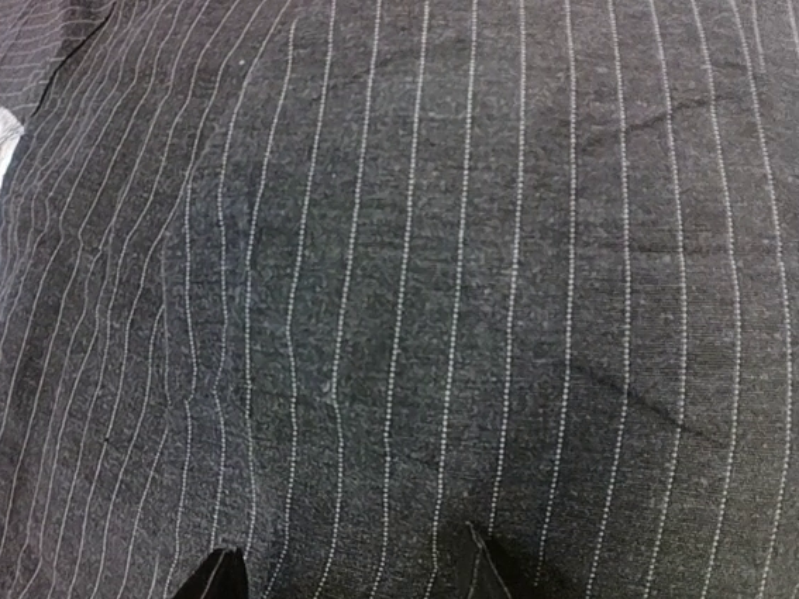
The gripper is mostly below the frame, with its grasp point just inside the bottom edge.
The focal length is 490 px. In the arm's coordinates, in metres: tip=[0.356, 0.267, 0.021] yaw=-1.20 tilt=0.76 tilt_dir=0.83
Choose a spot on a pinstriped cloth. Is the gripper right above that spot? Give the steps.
Pinstriped cloth: pixel (364, 274)
Where the gripper would land: (353, 569)
Error right in the image ≈ 0.005 m
Error up in the image ≈ 0.062 m
Image right, in the arm's axes = (cos(yaw), sin(yaw)) = (cos(-1.20), sin(-1.20)) = (0.362, -0.932)
Image up, in the arm's axes = (-sin(yaw), cos(yaw)) = (0.932, 0.362)
Move = error right × image right + error up × image up = 0.005 × (0.362, -0.932) + 0.062 × (0.932, 0.362) = (0.060, 0.018) m
Target = tip + move = (0.356, 0.267) + (0.060, 0.018) = (0.416, 0.285) m
Distance to move = √(0.060² + 0.018²) = 0.063 m
Lined up (within 0.02 m)? 0.063 ≥ 0.02, so no
